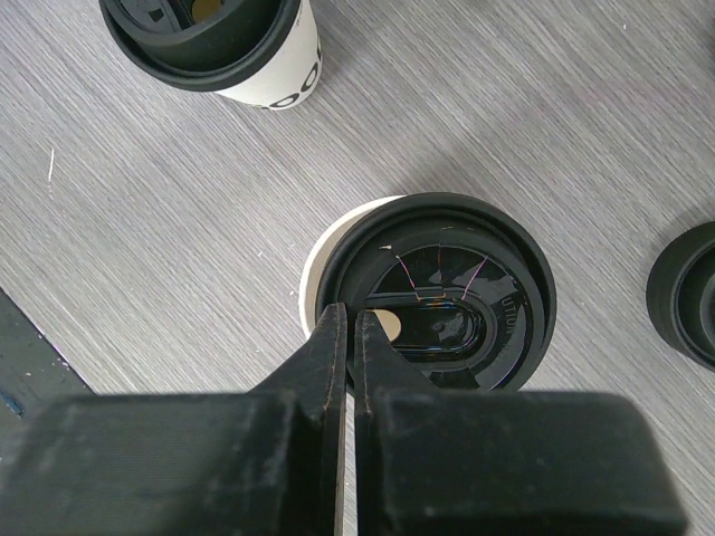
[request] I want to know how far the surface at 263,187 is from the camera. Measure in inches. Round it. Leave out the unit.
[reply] 12
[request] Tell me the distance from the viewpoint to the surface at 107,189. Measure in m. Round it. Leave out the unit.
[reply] 0.31
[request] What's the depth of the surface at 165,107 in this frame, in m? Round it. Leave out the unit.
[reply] 0.30
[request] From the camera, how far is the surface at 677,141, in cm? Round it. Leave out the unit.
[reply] 26
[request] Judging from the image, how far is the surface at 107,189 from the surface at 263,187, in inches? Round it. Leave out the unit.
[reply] 5
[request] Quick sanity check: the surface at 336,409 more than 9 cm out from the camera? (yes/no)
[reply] No.
